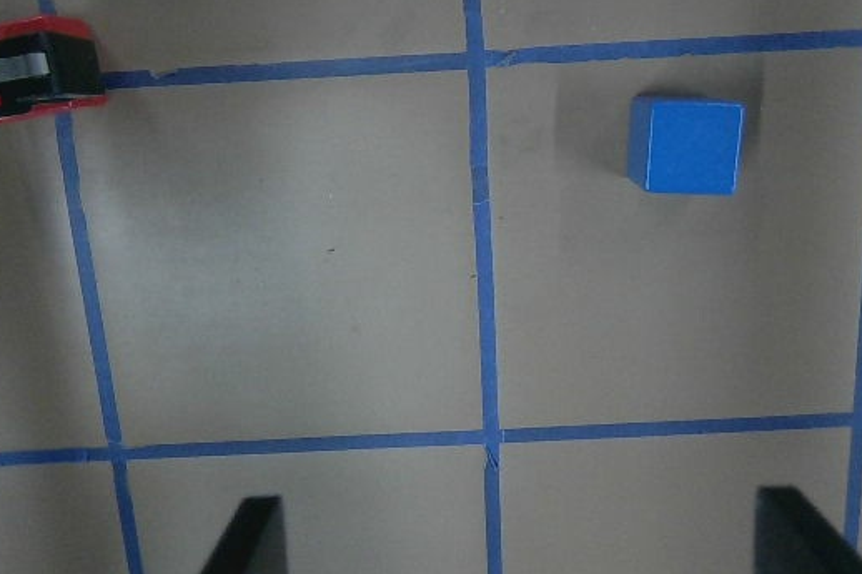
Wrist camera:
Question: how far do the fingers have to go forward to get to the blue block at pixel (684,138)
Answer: 25.7 cm

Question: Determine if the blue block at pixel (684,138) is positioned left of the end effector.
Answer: no

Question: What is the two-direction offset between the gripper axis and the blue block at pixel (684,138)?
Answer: right: 10.7 cm, then up: 8.3 cm

